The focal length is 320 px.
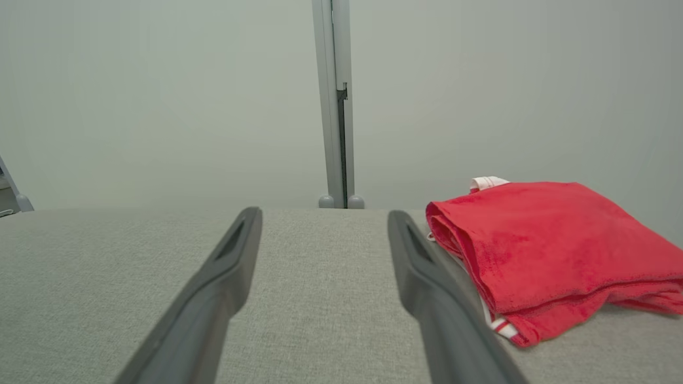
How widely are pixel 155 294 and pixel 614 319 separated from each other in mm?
420

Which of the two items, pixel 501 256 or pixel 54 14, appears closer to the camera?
pixel 501 256

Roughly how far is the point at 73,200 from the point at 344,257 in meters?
0.99

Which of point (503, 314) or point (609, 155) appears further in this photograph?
point (609, 155)

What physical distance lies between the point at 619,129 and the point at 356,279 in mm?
654

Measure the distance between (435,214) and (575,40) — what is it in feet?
1.59

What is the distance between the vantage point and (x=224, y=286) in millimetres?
73

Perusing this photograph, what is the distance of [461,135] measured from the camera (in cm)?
68.3

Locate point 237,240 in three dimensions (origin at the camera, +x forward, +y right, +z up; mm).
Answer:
(89, -30, -14)

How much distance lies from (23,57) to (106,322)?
856mm

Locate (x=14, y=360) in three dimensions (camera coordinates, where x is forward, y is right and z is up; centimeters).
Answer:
(24.3, -28.0, -14.5)

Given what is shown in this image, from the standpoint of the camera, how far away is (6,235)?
45.2 centimetres

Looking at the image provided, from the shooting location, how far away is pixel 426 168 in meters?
0.73

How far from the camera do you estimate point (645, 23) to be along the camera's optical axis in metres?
0.56

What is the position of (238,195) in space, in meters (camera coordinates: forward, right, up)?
(0.820, -0.269, -0.007)

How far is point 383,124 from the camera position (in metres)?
0.70

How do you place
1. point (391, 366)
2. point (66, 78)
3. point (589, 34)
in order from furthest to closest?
point (66, 78) > point (589, 34) > point (391, 366)

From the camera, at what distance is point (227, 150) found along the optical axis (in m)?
0.77

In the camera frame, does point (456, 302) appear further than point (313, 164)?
No

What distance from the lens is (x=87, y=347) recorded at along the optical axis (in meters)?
0.25

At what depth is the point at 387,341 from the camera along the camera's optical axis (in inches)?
9.94

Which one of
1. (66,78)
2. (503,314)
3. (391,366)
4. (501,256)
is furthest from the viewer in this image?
(66,78)

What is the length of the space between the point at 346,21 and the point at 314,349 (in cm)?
58.6
